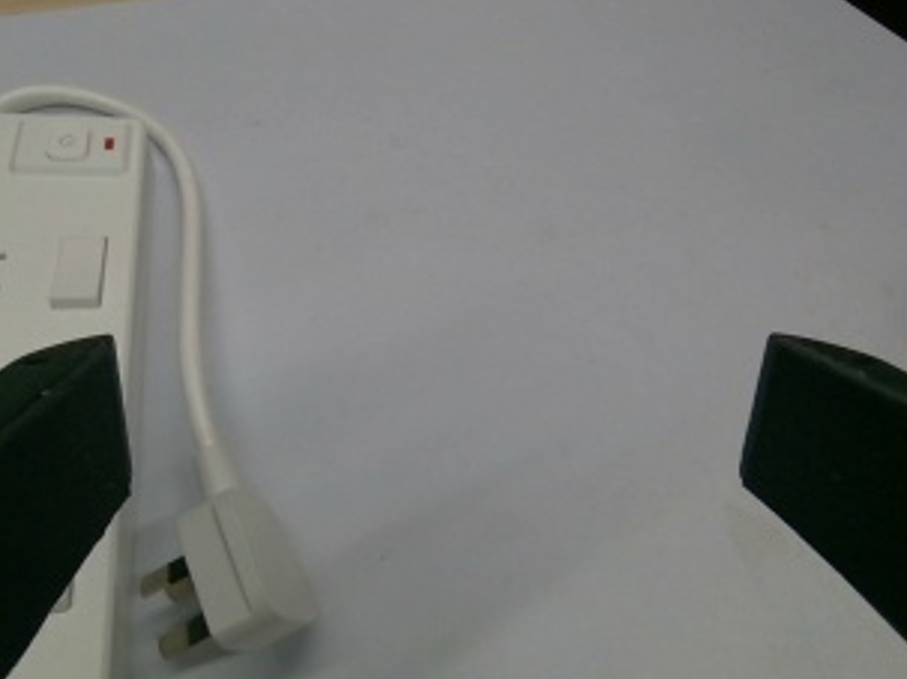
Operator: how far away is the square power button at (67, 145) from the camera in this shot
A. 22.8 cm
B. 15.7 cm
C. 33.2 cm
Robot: A. 22.8 cm
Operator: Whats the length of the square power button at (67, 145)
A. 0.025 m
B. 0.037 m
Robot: B. 0.037 m
